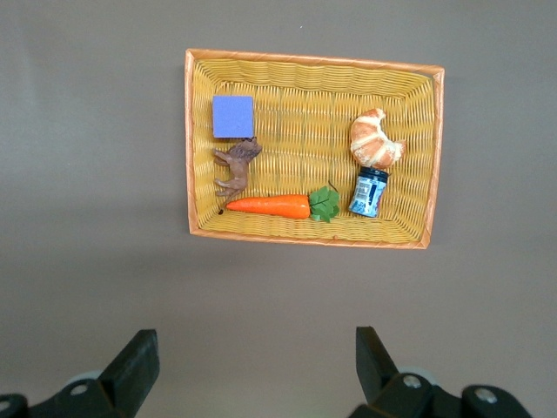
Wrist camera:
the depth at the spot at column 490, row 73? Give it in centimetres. 56.5 cm.
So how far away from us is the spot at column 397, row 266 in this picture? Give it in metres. 0.612 m.
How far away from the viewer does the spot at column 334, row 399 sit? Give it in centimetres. 64.5 cm.
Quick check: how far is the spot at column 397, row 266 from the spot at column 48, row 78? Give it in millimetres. 685 mm.
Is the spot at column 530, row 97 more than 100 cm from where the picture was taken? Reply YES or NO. NO.
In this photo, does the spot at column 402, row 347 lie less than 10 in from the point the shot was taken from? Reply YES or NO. NO.
